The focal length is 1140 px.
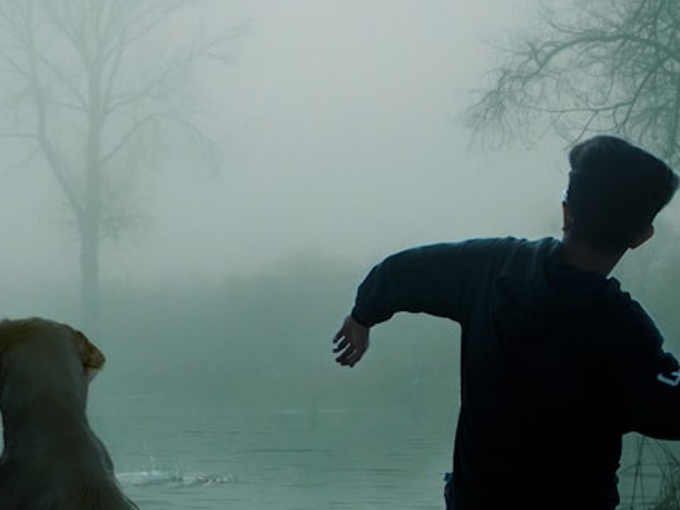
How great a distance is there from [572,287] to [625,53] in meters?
13.4

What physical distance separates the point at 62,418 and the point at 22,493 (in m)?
0.17

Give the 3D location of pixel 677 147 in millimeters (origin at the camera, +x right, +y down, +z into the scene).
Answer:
(4629, -1477, 15501)

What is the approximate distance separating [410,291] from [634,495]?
3.97 meters

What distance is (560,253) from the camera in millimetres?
2877

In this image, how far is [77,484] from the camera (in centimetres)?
237

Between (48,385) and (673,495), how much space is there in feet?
14.9

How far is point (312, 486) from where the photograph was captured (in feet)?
28.4

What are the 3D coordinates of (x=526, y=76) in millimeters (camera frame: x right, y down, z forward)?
(2553, -2440, 15553)

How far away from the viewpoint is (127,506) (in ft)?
7.93

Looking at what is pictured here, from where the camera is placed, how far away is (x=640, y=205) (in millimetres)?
2776

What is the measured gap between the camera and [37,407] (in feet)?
8.04

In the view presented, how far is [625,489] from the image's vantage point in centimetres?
700

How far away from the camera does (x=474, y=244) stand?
3108 millimetres

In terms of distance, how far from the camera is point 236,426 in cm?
1359

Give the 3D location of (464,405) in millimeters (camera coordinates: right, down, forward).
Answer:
(334, 404, 3028)

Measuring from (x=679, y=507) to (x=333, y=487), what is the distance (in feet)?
10.1
